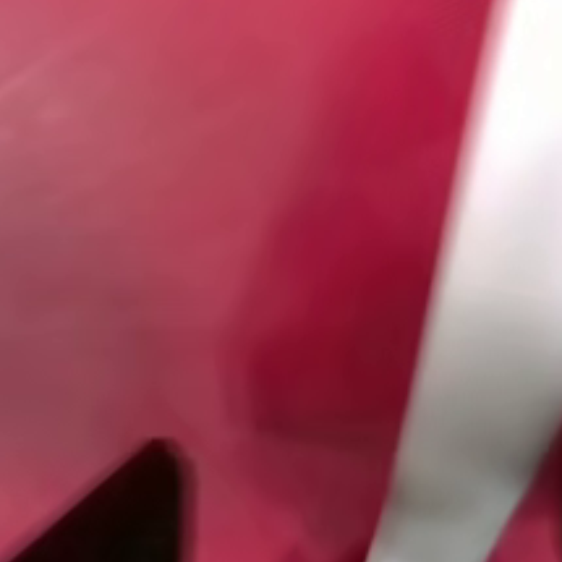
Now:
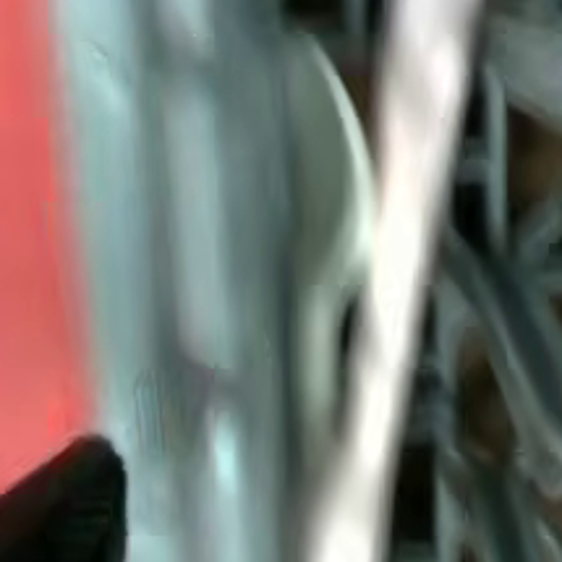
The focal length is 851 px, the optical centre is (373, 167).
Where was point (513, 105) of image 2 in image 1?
out of view
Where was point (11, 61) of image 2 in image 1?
out of view
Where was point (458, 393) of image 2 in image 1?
out of view
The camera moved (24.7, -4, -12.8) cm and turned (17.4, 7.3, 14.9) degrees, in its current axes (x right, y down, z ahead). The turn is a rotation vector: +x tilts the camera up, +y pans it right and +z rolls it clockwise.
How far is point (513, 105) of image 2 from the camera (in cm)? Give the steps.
Same point in image 1: out of view, so can't triangulate
Estimated depth: about 17.9 cm
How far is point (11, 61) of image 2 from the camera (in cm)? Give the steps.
Same point in image 1: out of view, so can't triangulate
Estimated depth: about 19.0 cm
